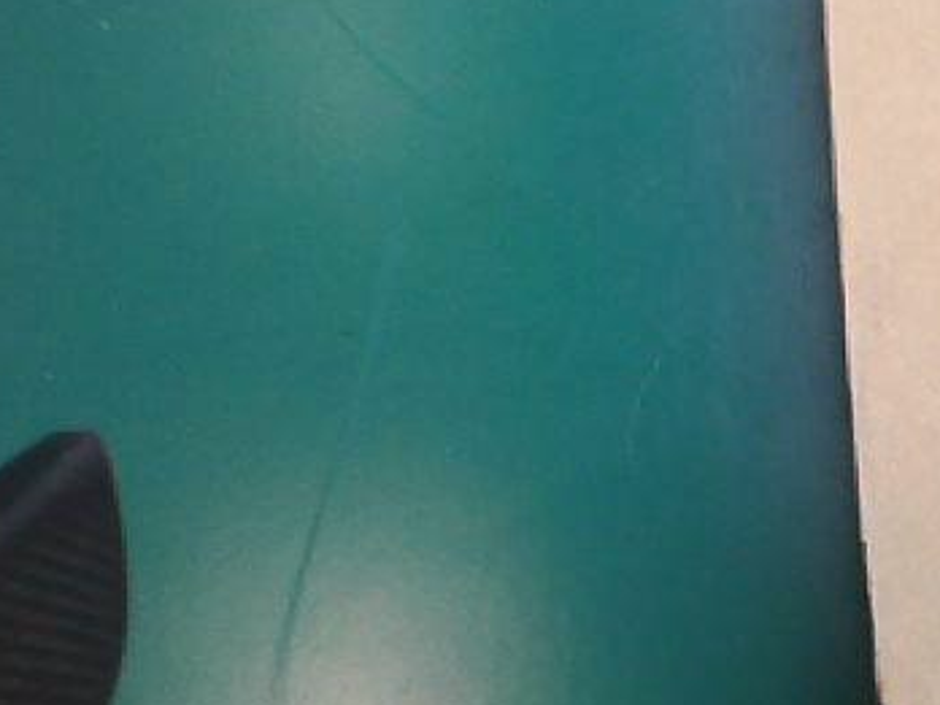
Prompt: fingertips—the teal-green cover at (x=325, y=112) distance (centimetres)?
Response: 25.5

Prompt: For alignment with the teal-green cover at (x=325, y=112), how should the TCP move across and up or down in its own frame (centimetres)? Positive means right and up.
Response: (-6.4, -3.9)

